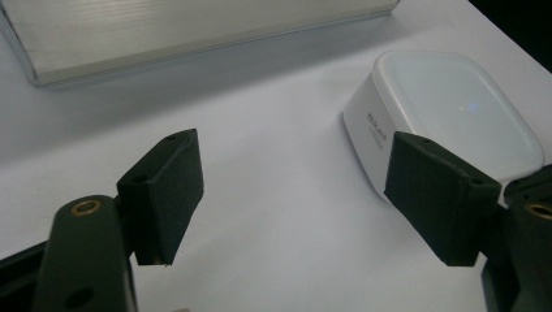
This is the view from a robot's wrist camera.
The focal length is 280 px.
For the container at <449, 109> and the surface at <322, 96>, whose distance to the camera is larger?
A) the surface at <322, 96>
B) the container at <449, 109>
A) the surface at <322, 96>
For the surface at <39, 232> and the surface at <287, 69>, whose distance to the camera is larger?
A) the surface at <287, 69>
B) the surface at <39, 232>
A) the surface at <287, 69>
For the surface at <413, 160> and the surface at <134, 73>, whose distance to the camera is larger?
A) the surface at <413, 160>
B) the surface at <134, 73>
B) the surface at <134, 73>
Estimate the distance from the camera to the surface at <112, 103>.
A) 19.0cm
B) 9.6cm
C) 37.5cm
A) 19.0cm
What's the spatial distance between the container at <449, 109> and the surface at <41, 60>?
A) 43.3cm
B) 17.5cm
C) 27.5cm
C) 27.5cm
